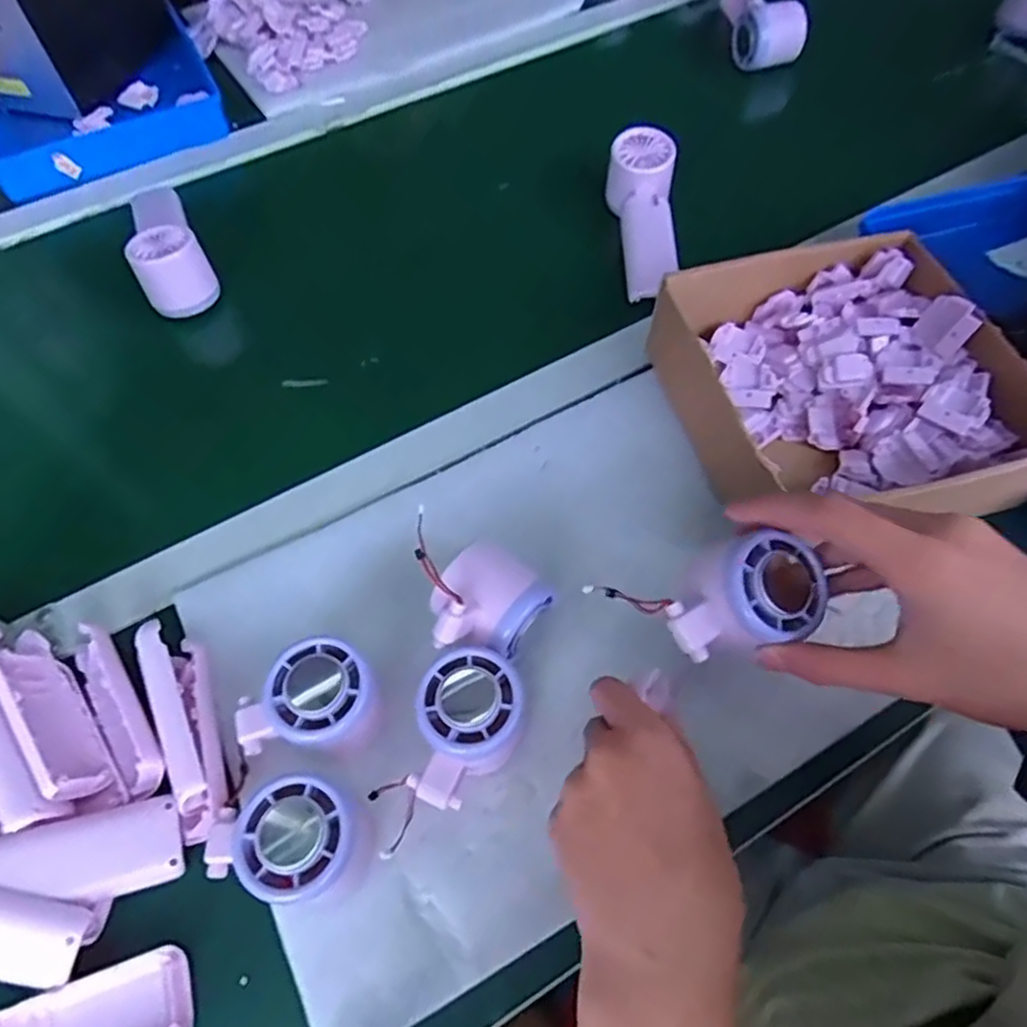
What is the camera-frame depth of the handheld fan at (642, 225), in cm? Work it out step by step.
Edge pixels: (640, 125), (643, 300)
True size across the view ≈ 14.9 cm
Size in pixels = √((643 − 640)² + (300 − 125)²) = 175 px
Focal length ≈ 700 px
Depth = focal length × true size ÷ size in pixels = 700 × 14.9 ÷ 175 = 59.6 cm
